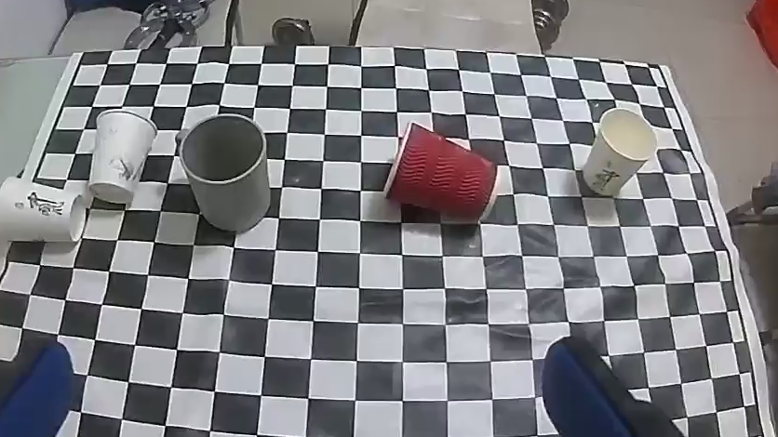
The red ribbed paper cup @ (441, 178) wider than 0.03 m? Reply YES or NO.
YES
Horizontally in the photo, is the path from the red ribbed paper cup @ (441, 178) to the small white paper cup @ (38, 208) to the right or to the left?
Left
